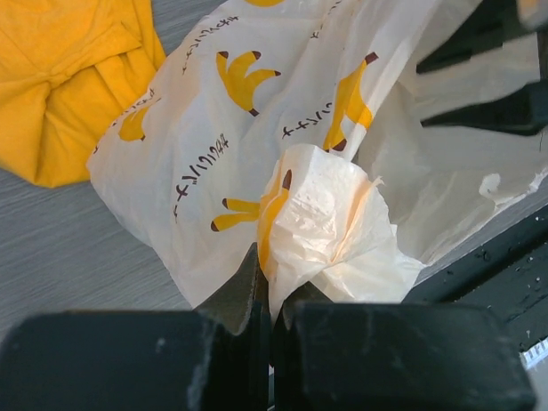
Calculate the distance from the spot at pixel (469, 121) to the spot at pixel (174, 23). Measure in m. Roughly 0.302m.
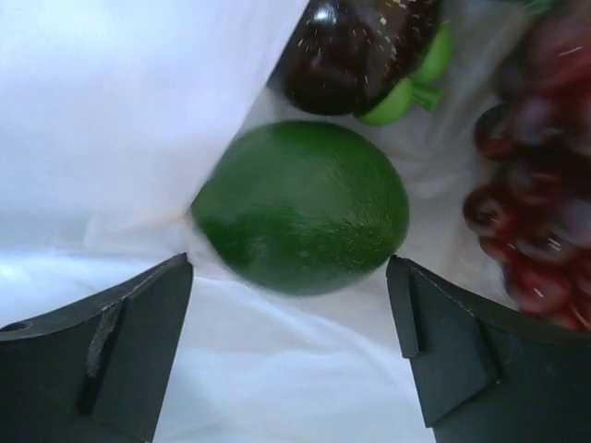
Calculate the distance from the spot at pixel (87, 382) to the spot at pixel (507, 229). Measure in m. Roughly 0.140m.
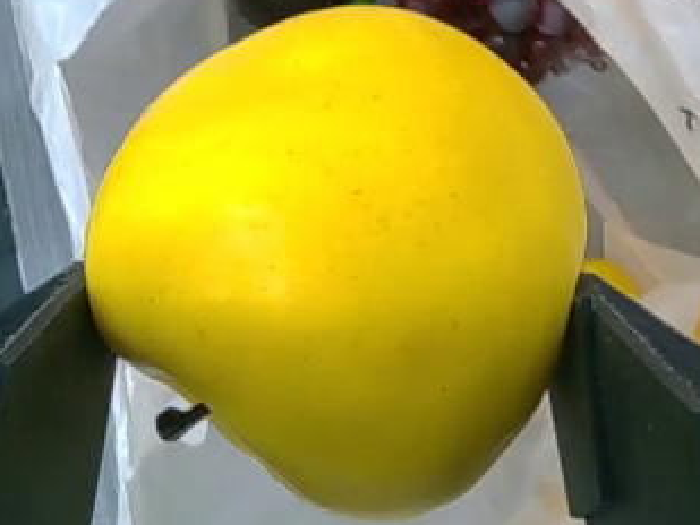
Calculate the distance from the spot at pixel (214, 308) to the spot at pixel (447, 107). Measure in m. Roughly 0.042m.
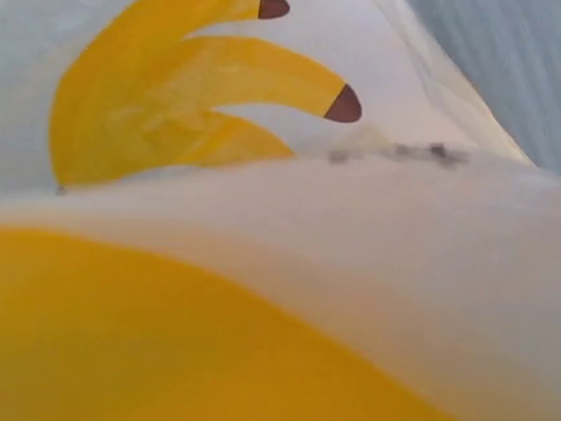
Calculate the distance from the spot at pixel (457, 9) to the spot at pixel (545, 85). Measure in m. Roughly 0.060m.
